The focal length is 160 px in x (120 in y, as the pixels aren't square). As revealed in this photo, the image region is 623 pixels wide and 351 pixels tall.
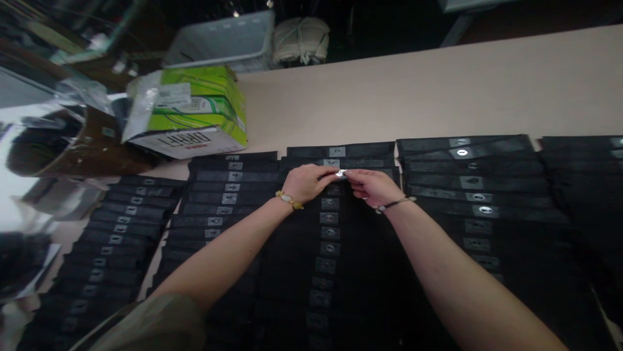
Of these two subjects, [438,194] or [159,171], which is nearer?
[438,194]

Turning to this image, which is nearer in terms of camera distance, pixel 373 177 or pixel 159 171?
pixel 373 177

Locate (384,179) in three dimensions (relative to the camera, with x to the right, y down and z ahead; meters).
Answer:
(0.129, 0.010, 0.285)

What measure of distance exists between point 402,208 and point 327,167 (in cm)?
14.7

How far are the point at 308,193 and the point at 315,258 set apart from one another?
188 millimetres

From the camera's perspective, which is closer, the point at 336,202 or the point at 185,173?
the point at 336,202

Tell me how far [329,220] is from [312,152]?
22.4 centimetres

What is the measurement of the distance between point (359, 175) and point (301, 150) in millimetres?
193

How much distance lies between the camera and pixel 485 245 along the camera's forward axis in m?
0.306

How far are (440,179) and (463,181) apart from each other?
42mm

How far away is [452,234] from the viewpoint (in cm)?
31.8

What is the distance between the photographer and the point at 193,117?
343mm

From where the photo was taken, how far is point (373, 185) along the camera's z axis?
0.277 m

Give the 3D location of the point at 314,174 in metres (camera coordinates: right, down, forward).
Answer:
(0.004, -0.002, 0.279)

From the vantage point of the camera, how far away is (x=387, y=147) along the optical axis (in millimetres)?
392

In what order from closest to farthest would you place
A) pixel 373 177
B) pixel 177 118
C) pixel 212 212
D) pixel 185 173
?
pixel 373 177, pixel 177 118, pixel 212 212, pixel 185 173

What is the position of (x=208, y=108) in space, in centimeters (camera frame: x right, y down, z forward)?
(-23.4, -20.2, 35.1)

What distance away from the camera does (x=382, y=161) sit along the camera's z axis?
1.275 feet

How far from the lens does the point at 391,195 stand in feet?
0.862

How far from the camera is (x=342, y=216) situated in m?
0.343

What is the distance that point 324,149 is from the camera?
414 millimetres

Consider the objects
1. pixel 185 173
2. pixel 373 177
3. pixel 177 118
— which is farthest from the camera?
pixel 185 173

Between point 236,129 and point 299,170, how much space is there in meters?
0.263
